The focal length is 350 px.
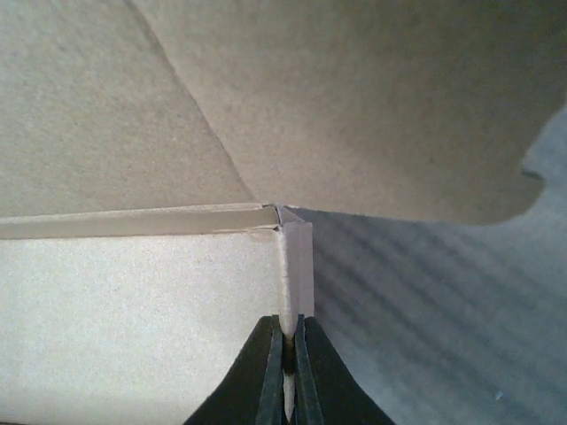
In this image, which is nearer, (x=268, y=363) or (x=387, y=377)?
(x=268, y=363)

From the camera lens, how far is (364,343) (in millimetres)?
159

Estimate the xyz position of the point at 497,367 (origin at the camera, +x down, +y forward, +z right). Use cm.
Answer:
(6.8, 15.0, 9.4)

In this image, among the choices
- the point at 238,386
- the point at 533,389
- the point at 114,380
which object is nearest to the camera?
the point at 238,386

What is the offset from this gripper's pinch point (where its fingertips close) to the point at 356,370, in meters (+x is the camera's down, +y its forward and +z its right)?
(0.038, 0.063, 0.033)

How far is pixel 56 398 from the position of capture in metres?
0.117

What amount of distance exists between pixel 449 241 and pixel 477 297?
0.091 ft

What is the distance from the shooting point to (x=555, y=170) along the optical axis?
158mm

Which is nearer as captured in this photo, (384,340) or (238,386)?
(238,386)

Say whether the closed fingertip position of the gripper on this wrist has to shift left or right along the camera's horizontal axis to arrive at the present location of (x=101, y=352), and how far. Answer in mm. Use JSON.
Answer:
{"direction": "left", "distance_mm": 60}

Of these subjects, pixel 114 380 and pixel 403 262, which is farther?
pixel 403 262

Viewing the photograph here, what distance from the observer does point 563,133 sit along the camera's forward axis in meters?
0.159

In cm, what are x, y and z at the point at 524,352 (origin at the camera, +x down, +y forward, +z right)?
(6.1, 14.9, 10.6)

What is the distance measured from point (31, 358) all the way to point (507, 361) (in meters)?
0.189

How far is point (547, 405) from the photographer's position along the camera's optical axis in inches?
5.72

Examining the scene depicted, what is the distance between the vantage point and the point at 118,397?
0.109 meters

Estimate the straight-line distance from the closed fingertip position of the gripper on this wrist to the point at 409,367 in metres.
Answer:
0.089

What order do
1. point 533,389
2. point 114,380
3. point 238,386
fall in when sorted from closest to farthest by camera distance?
point 238,386, point 114,380, point 533,389

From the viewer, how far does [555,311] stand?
149 millimetres

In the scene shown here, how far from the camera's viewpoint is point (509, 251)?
15.6 cm

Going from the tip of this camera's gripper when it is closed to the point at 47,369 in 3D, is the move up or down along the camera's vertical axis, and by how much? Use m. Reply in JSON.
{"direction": "down", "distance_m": 0.020}

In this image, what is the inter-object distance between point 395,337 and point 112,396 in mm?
116

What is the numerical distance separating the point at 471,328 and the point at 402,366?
0.035 meters

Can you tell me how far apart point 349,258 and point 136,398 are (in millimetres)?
104

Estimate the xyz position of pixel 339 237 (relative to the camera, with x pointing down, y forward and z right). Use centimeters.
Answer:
(1.2, 16.7, 2.8)

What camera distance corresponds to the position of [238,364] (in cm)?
6.6
